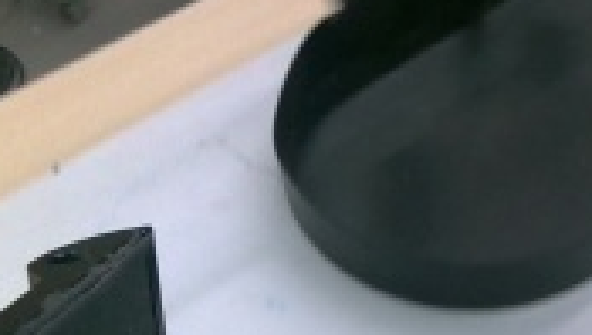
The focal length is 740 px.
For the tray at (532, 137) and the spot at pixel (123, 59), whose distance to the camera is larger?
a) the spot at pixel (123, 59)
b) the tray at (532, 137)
a
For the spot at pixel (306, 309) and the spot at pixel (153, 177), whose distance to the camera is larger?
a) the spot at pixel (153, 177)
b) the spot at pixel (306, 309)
a
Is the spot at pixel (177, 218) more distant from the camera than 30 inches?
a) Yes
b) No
b
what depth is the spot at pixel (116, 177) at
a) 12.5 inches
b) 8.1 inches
a
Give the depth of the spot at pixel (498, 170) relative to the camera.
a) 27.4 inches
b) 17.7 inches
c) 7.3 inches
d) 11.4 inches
d
